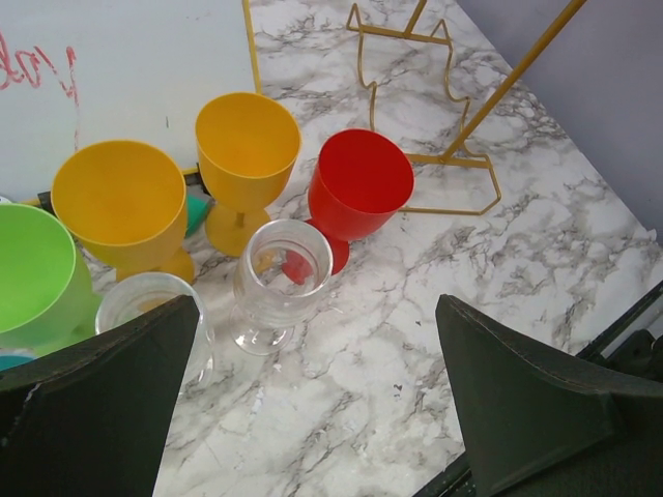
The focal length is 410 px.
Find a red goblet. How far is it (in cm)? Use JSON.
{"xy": [363, 181], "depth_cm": 39.0}
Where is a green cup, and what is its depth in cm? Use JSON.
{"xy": [58, 274], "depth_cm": 31.3}
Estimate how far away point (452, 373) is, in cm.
13.2
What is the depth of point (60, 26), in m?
0.346
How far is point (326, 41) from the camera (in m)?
0.632
